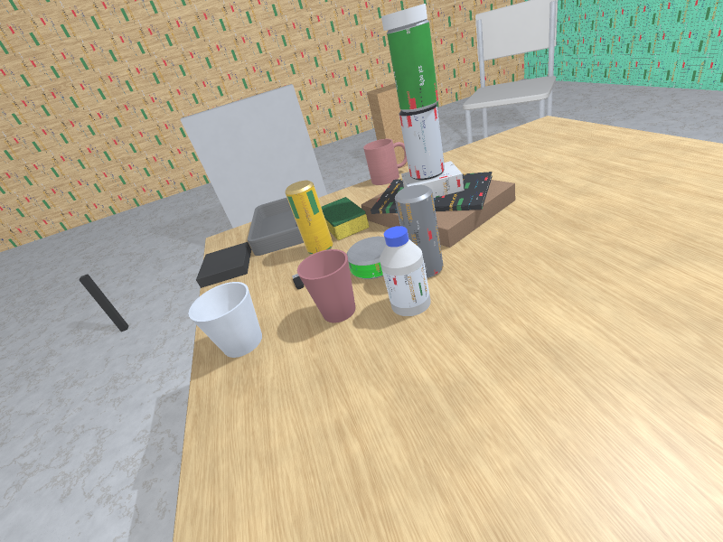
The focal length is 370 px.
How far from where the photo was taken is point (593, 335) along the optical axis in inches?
16.18

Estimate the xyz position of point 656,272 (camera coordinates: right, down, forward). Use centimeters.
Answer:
(37.0, 0.2, 46.6)

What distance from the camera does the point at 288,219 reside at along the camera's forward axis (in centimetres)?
89.0

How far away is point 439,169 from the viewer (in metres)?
0.677

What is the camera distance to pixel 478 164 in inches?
35.03

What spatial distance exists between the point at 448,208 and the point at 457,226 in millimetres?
51

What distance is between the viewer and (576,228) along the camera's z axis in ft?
1.915

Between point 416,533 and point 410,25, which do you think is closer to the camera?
point 416,533

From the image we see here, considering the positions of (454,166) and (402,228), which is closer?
(402,228)

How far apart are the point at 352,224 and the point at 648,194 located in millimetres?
509

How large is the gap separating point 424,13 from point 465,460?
59.2cm

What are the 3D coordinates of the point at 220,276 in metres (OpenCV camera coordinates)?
(-0.270, 0.011, 0.714)

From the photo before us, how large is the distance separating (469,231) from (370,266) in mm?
191

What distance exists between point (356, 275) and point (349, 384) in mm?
214

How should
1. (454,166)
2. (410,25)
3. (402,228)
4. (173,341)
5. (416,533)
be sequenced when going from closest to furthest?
(416,533)
(402,228)
(410,25)
(454,166)
(173,341)

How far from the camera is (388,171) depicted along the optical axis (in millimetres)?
914

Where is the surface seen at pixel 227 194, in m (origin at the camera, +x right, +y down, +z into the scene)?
(-0.725, -0.412, 2.004)

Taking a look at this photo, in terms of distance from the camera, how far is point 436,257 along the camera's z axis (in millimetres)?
553

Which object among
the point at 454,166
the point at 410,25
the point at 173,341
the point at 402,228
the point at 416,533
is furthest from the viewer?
the point at 173,341

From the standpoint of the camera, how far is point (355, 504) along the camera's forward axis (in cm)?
32.6

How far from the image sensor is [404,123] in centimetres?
64.0

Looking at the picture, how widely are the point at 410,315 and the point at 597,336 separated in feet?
0.713

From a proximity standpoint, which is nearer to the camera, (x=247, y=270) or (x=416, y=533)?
(x=416, y=533)
